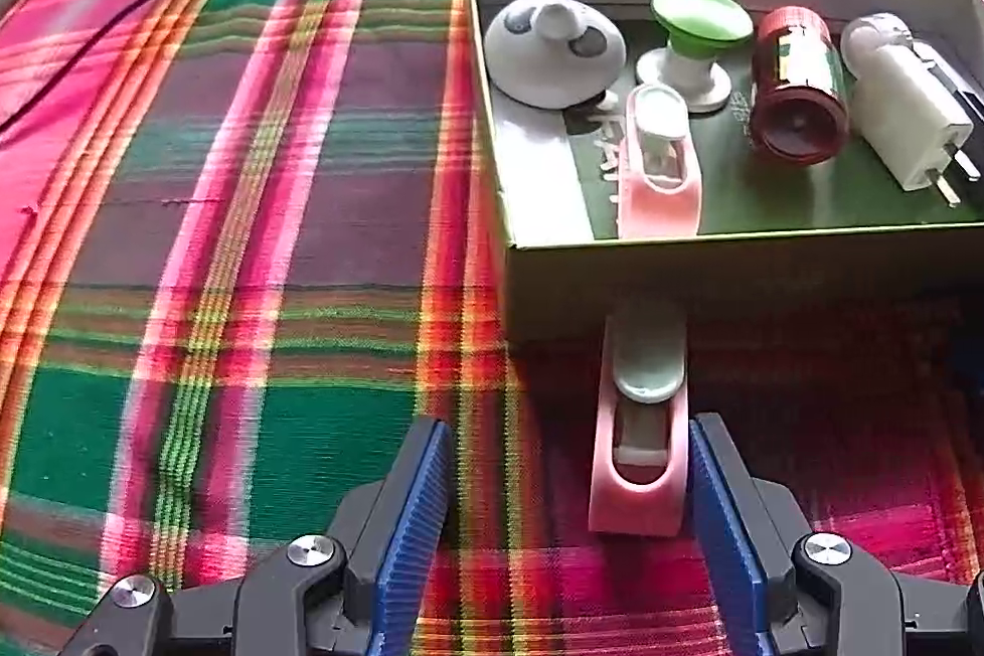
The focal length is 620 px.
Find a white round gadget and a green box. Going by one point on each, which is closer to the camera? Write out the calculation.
White round gadget: pixel (554, 55), depth ~ 18.2 cm
Green box: pixel (816, 241), depth ~ 12.7 cm
Depths: 12.7 < 18.2
Closer: green box
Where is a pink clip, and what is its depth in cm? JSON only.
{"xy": [660, 166], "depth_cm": 15.2}
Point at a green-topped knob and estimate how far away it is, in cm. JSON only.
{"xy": [700, 20], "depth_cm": 17.8}
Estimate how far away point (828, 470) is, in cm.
13.4
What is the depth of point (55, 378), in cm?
12.3
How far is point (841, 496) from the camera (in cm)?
13.0
